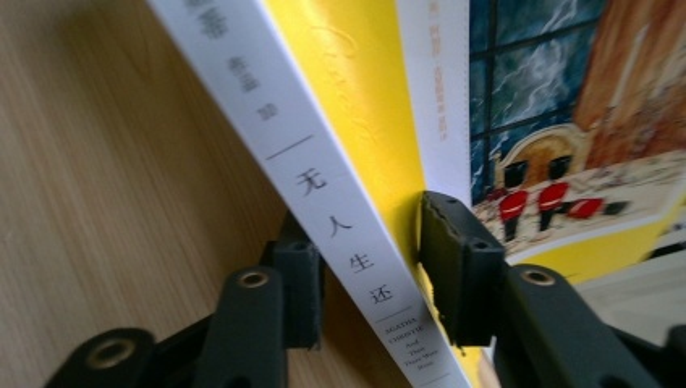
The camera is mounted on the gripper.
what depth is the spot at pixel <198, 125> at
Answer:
0.136 m
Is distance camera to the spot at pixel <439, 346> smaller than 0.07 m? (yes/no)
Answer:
no
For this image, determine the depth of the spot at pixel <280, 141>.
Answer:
0.069 m
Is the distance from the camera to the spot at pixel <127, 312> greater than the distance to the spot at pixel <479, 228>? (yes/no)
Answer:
yes
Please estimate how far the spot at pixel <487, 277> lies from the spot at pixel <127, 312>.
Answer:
0.099 m
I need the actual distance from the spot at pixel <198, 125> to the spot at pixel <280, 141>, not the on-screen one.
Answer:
0.082 m
